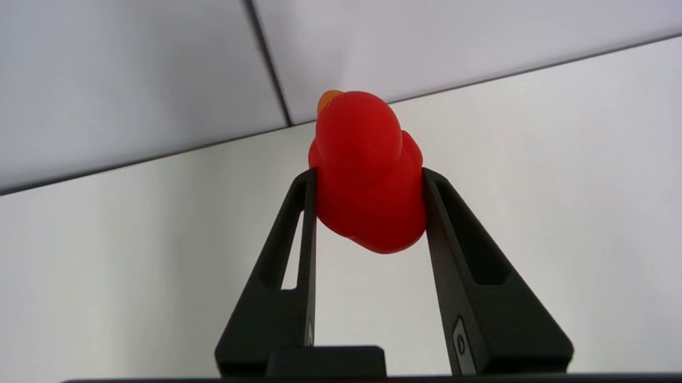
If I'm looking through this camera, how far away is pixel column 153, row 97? Approx. 0.22 m.
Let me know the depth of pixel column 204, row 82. Approx. 0.22 m.
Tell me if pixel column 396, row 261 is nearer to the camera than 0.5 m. Yes.
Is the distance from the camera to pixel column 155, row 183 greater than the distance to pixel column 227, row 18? Yes.
